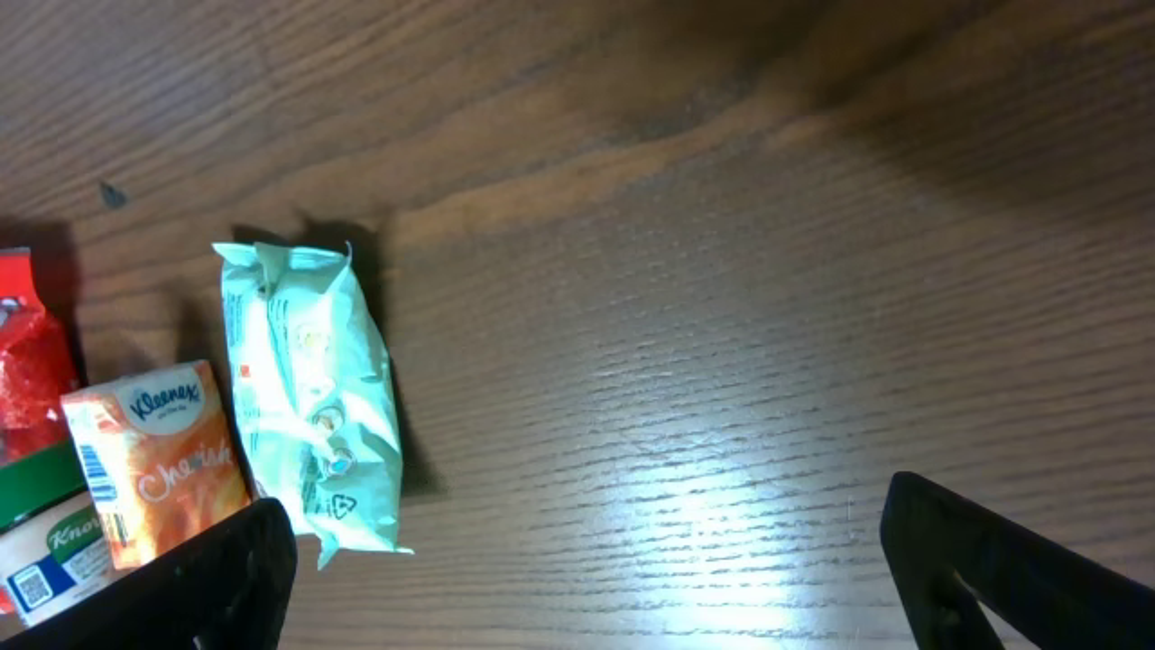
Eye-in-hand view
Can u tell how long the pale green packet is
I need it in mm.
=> 124
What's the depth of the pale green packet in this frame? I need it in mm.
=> 212
